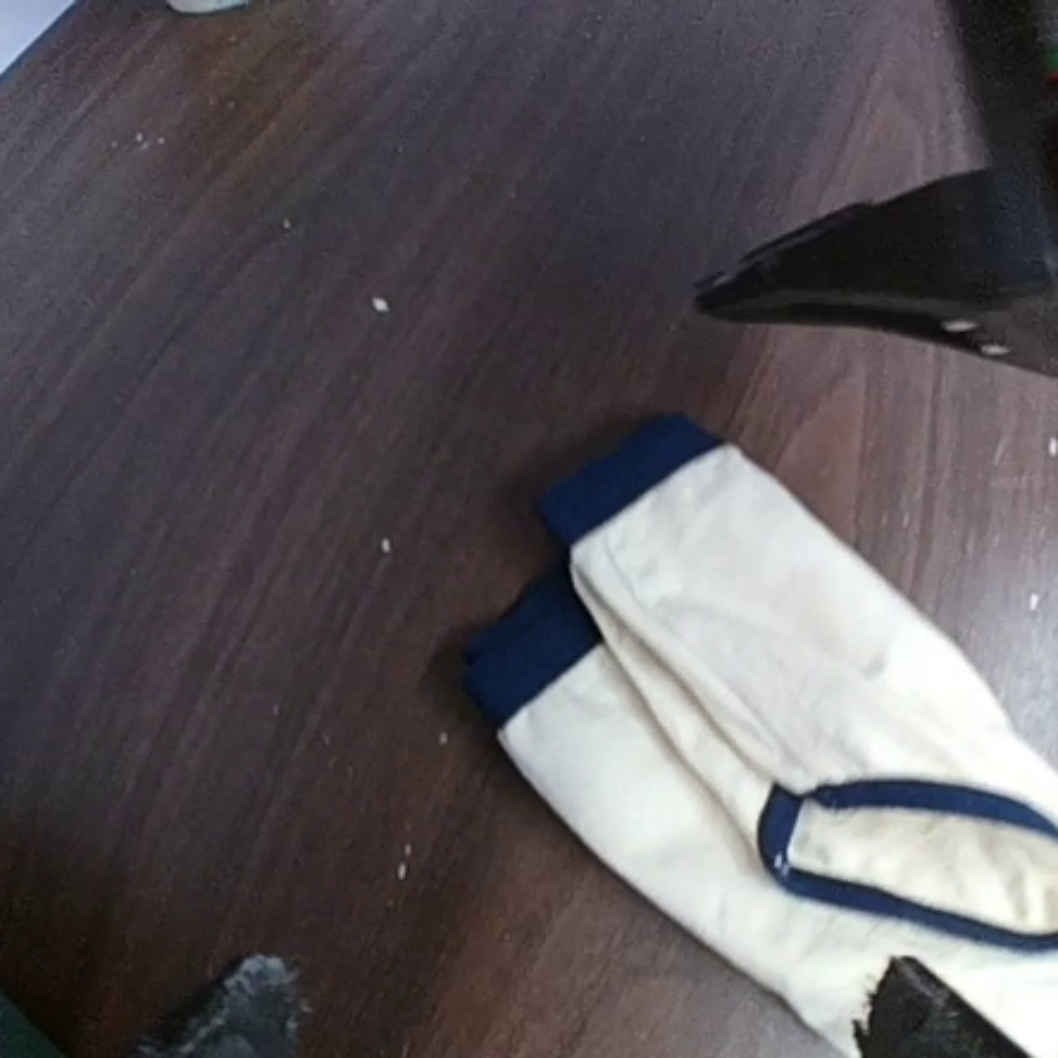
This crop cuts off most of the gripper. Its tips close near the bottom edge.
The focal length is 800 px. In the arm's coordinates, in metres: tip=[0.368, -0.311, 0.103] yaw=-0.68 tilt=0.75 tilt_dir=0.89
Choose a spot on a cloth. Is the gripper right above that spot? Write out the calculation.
Cloth: pixel (718, 692)
Spot straight below the gripper: (576, 943)
Offset right in the picture ≈ 0.032 m
Offset up in the picture ≈ 0.058 m
Picture right, in the arm's axes = (cos(yaw), sin(yaw)) = (cos(-0.68), sin(-0.68)) = (0.778, -0.629)
Picture up, in the arm's axes = (-sin(yaw), cos(yaw)) = (0.629, 0.778)
Move = offset right * picture right + offset up * picture up = 0.032 * (0.778, -0.629) + 0.058 * (0.629, 0.778) = (0.061, 0.025) m
Target = tip + move = (0.368, -0.311) + (0.061, 0.025) = (0.429, -0.286) m
Distance to move = sqrt(0.061^2 + 0.025^2) = 0.066 m
Lined up (within 0.02 m)? 0.066 >= 0.02, so no
